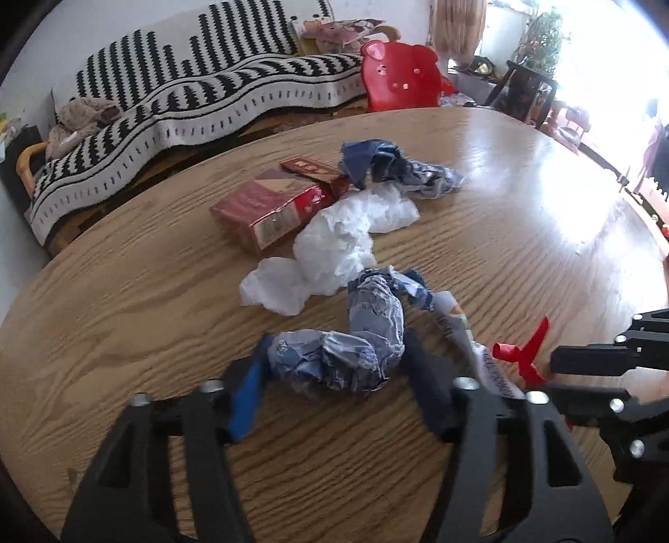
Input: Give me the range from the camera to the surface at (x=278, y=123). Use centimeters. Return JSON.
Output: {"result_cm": 80.1}
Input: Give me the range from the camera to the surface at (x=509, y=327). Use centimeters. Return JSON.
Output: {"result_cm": 13.1}
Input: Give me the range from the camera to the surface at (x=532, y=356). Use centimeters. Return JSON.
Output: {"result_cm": 11.2}
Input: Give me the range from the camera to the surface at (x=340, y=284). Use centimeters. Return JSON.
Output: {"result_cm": 12.9}
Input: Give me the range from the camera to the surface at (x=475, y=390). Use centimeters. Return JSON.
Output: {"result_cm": 6.7}
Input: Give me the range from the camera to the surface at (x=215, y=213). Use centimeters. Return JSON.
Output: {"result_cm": 16.9}
